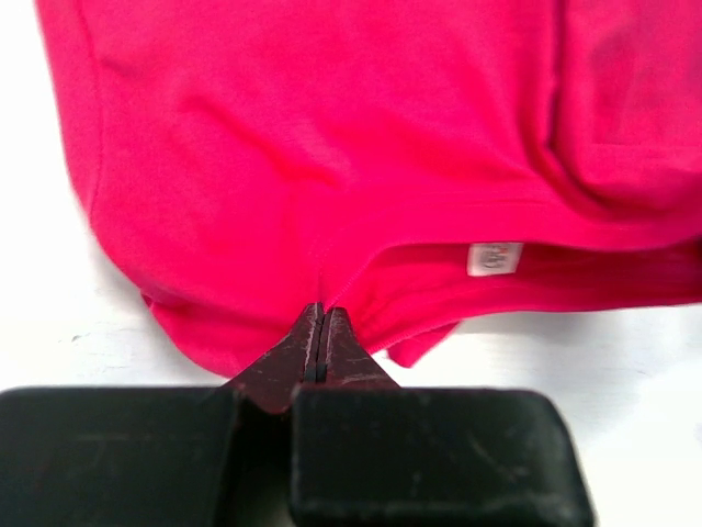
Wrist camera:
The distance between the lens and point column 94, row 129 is 7 in.
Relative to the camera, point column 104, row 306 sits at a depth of 7 in.
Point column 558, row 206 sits 8 in from the camera.
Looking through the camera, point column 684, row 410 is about 11 in away.
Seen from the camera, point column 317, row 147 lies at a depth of 7 in.
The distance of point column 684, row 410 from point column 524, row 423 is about 13 in.
